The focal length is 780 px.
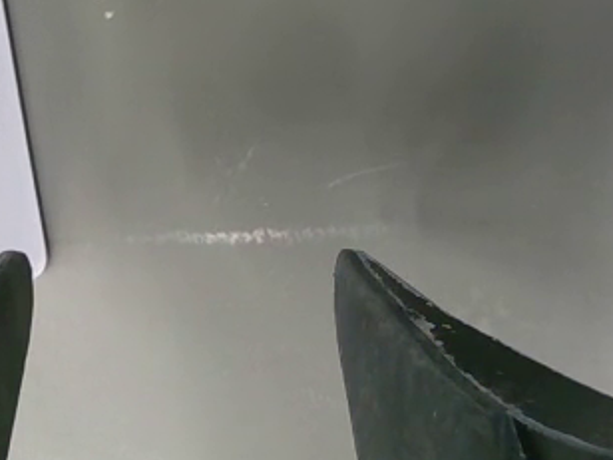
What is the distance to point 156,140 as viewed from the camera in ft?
0.593

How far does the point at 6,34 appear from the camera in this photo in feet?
0.597

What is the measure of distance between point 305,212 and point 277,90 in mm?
28

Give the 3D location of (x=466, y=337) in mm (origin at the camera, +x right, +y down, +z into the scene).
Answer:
(20, 14, 106)

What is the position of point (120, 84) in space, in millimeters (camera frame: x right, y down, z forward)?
(-44, -34, 178)

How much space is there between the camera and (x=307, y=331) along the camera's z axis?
0.611ft

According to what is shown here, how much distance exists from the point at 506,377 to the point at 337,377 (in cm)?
9.8

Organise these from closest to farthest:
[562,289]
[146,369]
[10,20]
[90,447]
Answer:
[562,289] → [10,20] → [146,369] → [90,447]

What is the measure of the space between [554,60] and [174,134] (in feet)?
0.272

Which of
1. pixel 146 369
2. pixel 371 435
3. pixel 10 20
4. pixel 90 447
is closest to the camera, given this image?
pixel 371 435

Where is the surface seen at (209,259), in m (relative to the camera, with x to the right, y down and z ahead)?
(-0.024, 0.007, 0.189)

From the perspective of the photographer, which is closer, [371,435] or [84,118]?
[371,435]

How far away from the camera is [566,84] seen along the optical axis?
0.463ft

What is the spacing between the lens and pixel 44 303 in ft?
0.722

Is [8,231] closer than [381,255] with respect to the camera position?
No

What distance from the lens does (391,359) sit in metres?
0.113

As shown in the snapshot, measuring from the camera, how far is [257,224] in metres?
0.179

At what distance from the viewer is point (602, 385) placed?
0.534ft

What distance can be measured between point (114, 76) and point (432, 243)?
81 millimetres

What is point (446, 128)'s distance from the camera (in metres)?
0.152

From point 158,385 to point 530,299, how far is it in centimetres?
10.4

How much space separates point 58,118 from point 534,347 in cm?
12.1
